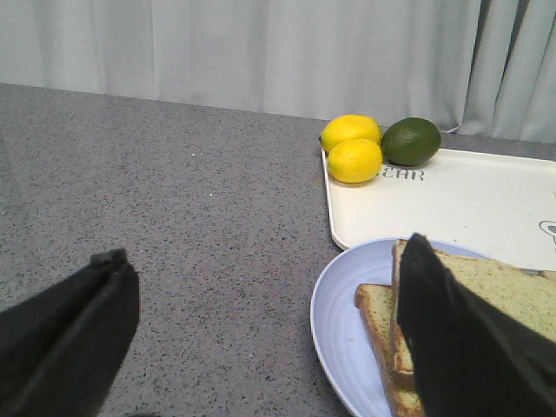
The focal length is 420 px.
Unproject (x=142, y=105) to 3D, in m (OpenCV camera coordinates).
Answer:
(-0.227, -0.139, 0.712)

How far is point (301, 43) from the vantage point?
68.2 cm

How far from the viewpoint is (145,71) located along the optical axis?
2.322 feet

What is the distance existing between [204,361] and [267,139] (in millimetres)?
394

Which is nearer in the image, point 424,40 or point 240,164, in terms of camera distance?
point 240,164

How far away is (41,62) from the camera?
0.709 meters

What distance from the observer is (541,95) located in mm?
713

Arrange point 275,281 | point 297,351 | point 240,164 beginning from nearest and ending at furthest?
point 297,351, point 275,281, point 240,164

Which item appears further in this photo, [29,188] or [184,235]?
[29,188]

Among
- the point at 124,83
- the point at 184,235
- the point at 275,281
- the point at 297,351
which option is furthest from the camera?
the point at 124,83

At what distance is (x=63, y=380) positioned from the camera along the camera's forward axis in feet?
0.238

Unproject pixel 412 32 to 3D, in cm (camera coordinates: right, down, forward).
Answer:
(20.8, -24.4, 66.8)

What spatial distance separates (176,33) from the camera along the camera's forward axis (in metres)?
0.673

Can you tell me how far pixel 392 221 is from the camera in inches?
19.33

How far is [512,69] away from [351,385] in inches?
23.91

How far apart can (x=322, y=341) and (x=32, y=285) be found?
0.245 m

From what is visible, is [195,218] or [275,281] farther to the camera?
[195,218]

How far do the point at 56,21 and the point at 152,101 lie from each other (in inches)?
7.23

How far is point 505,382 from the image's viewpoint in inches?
2.77

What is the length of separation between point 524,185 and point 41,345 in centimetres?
65.0

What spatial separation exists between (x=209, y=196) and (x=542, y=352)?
1.471 feet

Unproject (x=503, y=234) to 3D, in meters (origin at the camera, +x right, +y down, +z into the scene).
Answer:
(0.257, 0.051, 0.491)

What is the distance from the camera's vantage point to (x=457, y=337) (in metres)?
0.083
